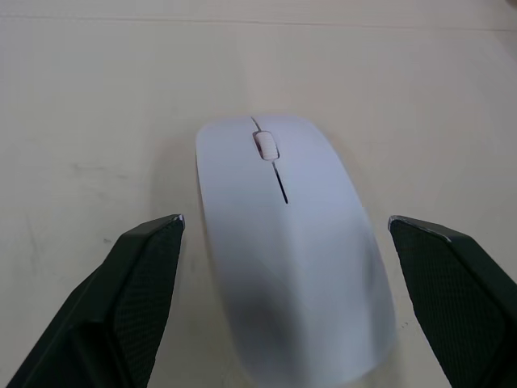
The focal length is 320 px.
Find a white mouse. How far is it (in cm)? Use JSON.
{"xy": [300, 274], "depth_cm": 9.6}
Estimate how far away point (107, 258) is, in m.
0.068
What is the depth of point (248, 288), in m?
0.096
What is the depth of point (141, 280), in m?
0.067
